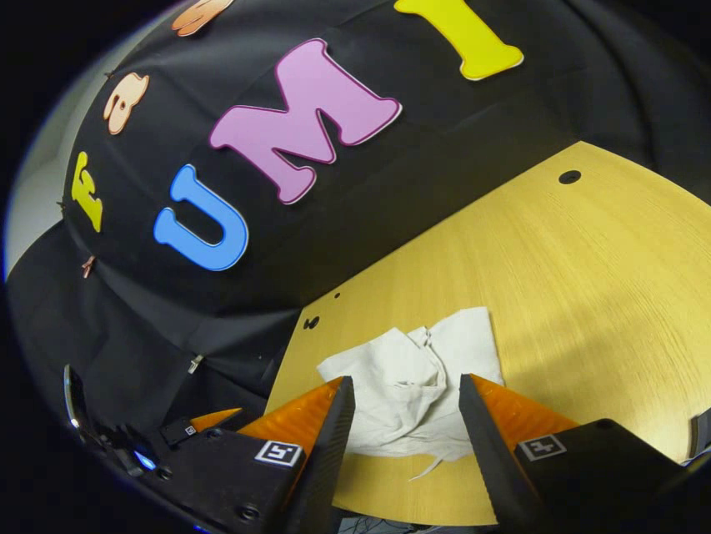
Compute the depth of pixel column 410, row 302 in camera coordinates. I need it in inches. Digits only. 22.9
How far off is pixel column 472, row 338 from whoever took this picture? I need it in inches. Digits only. 13.8
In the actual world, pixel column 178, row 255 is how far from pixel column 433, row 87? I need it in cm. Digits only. 92.1
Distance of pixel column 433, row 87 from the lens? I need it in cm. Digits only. 43.0
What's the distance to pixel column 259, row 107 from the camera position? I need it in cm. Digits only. 46.5
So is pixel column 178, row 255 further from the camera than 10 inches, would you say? yes
